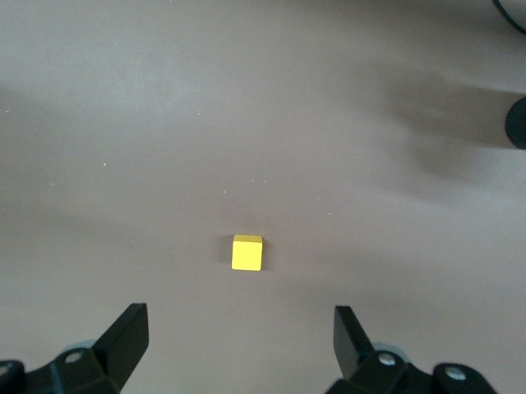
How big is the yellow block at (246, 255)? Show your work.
True size: about 6.1 cm
Edges: (246, 269), (248, 235)
Size in pixels = sqrt((248 - 246)^2 + (269 - 235)^2) = 34 px
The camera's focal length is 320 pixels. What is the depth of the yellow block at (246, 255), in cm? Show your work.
Depth = focal length * true size / size in pixels = 320 * 6.1 / 34 = 57.4 cm
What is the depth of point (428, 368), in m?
0.623
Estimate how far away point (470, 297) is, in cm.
60.0
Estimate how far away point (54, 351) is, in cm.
61.7
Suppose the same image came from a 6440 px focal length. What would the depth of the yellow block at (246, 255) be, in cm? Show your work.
Depth = focal length * true size / size in pixels = 6440 * 6.1 / 34 = 1155.4 cm
